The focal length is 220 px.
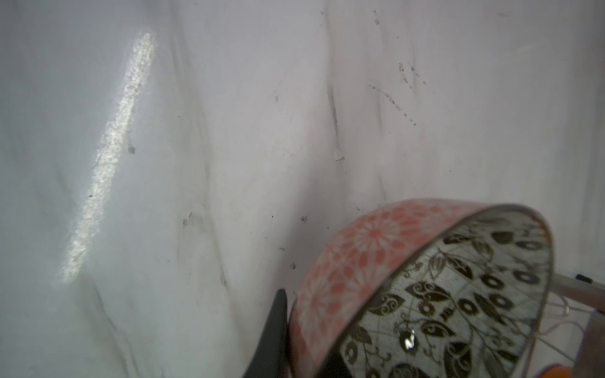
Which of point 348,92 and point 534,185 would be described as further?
point 534,185

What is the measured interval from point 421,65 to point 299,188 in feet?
0.411

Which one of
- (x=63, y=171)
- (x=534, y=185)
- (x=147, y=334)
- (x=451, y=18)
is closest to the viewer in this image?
(x=63, y=171)

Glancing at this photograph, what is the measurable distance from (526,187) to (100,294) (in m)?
0.353

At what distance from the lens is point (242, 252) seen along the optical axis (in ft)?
0.429

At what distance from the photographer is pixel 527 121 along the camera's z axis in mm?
211

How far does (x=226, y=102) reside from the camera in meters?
0.115

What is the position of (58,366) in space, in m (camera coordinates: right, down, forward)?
(-0.122, 0.083, 0.106)

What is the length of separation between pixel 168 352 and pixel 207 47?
161 mm

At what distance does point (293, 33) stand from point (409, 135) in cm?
10.7

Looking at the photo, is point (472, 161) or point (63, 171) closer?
point (63, 171)

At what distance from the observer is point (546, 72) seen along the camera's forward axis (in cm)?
21.0

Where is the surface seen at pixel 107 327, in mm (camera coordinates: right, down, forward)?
(-102, 68, 112)

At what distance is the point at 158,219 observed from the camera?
11.2 centimetres

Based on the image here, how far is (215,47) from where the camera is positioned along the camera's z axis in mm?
109

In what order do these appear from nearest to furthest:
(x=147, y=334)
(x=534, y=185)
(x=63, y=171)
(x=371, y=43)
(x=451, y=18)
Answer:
1. (x=63, y=171)
2. (x=147, y=334)
3. (x=371, y=43)
4. (x=451, y=18)
5. (x=534, y=185)

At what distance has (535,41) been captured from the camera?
0.650 ft

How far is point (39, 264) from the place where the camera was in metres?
0.097

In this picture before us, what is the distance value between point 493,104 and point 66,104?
0.293 m

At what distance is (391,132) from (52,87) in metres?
0.188

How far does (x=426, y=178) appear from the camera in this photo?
0.576 ft

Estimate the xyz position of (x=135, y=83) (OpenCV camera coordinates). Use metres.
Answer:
(-0.081, -0.048, 0.099)

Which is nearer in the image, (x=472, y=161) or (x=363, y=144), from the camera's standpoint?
(x=363, y=144)
